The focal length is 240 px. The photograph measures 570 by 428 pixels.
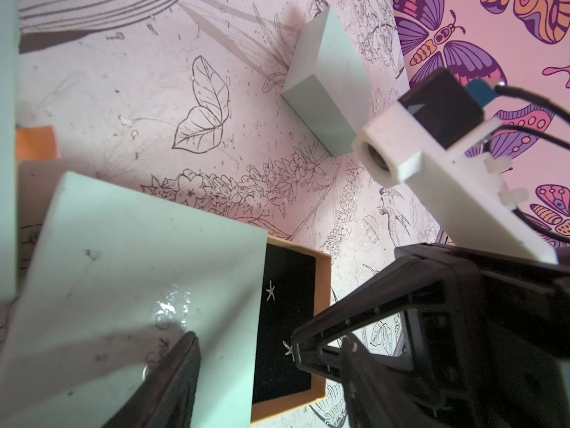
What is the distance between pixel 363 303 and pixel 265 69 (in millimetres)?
185

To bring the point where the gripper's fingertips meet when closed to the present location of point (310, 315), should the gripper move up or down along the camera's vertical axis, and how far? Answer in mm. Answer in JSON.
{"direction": "down", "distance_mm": 20}

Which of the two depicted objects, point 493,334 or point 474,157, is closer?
point 493,334

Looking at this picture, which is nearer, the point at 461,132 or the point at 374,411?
the point at 374,411

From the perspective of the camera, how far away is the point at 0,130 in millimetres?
62

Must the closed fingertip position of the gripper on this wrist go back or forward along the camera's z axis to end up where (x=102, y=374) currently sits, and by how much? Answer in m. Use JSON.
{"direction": "back", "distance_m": 0.022}

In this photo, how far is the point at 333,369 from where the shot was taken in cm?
12.4

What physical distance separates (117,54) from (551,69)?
2.265 feet

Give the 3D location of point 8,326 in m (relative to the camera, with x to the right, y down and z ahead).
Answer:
(-0.102, 0.039, 0.082)

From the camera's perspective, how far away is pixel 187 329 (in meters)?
0.096

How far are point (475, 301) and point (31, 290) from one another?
15.4 centimetres

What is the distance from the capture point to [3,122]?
62mm

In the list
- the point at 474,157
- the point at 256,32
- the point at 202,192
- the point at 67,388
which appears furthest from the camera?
the point at 256,32

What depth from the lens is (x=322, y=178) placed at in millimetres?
250

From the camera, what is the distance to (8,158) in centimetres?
6.2

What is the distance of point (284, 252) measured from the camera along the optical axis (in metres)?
0.160

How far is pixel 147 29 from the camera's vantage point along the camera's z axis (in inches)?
5.13

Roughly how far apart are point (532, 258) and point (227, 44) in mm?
207

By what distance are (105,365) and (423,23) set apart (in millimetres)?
737

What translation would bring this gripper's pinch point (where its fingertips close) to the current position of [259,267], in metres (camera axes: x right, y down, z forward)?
(-0.009, -0.022, 0.031)

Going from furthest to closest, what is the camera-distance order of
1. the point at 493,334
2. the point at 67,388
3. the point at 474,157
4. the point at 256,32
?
the point at 256,32 > the point at 474,157 > the point at 493,334 > the point at 67,388

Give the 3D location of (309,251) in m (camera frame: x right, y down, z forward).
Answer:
(0.017, 0.026, 0.175)

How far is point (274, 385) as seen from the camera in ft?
0.481

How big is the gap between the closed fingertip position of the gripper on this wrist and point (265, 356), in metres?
0.057

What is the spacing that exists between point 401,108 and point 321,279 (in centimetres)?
11.7

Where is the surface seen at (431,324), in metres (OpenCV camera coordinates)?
(0.064, 0.046, 0.111)

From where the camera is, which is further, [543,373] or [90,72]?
[90,72]
